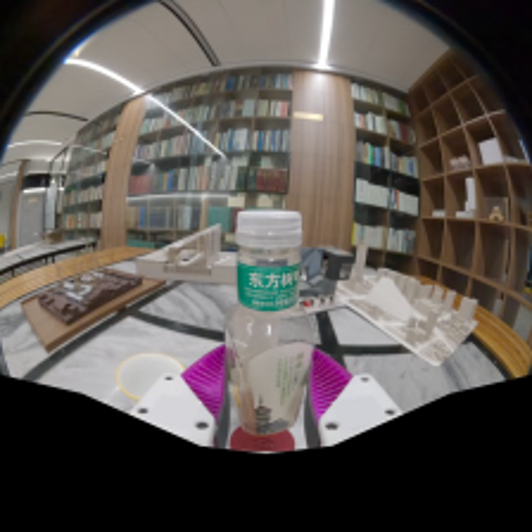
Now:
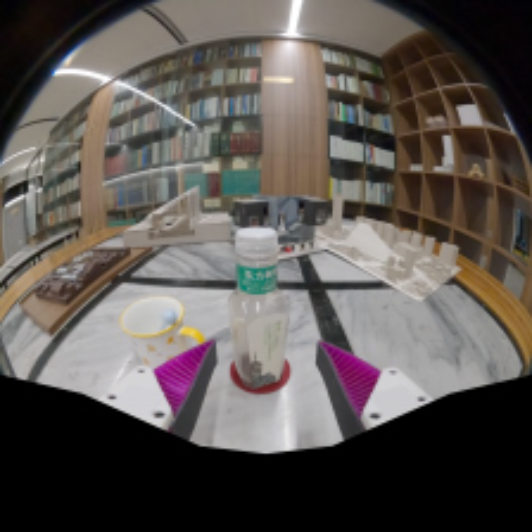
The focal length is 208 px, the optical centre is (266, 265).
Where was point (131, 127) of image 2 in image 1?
[160, 147]
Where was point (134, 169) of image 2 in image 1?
[159, 192]
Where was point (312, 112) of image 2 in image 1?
[340, 153]
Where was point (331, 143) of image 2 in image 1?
[357, 187]
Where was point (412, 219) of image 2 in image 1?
[431, 268]
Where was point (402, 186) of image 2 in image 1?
[424, 233]
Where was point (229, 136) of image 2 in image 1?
[256, 172]
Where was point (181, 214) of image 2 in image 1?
[199, 252]
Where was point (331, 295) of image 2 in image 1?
[348, 362]
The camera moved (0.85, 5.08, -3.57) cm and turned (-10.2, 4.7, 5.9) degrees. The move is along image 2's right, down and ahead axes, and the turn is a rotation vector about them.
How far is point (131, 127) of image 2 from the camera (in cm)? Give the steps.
Match in image 1: (160, 147)
Lens distortion: too large to triangulate
Estimated depth ≈ 180.0 cm
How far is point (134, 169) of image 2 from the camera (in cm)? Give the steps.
Match in image 1: (159, 192)
Lens distortion: too large to triangulate
Estimated depth ≈ 205.5 cm
